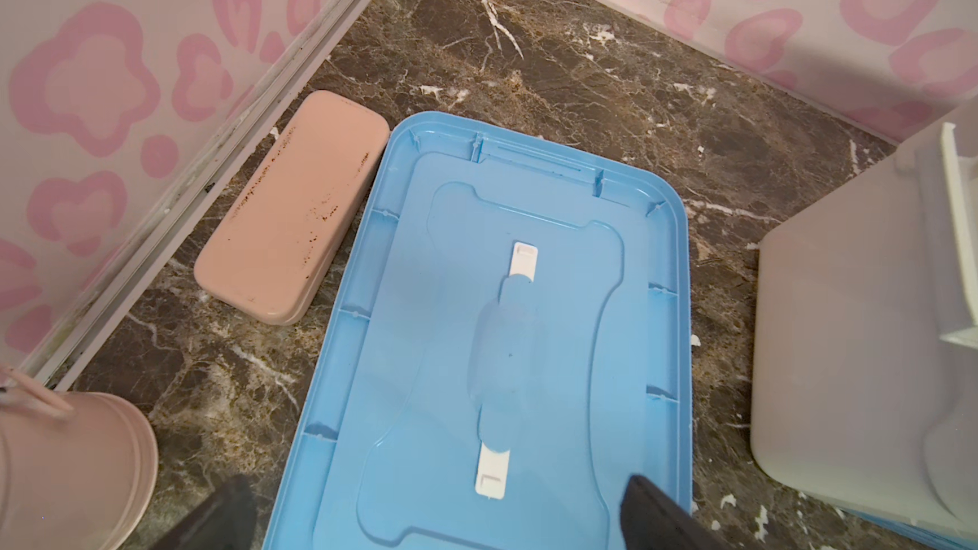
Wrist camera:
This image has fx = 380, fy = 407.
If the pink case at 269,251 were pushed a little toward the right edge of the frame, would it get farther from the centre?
No.
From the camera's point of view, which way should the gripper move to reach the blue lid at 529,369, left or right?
Right.
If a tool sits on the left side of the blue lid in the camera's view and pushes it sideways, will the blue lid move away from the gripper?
Yes.
